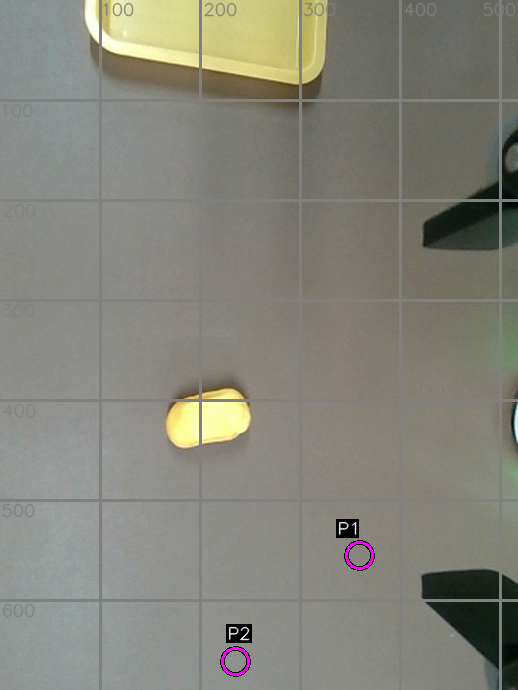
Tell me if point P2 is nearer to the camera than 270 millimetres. no
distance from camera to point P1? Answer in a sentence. From where the picture was taken, point P1 is about 652 millimetres away.
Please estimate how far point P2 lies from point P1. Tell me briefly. Straight-line distance, point P2 to point P1: 191 millimetres.
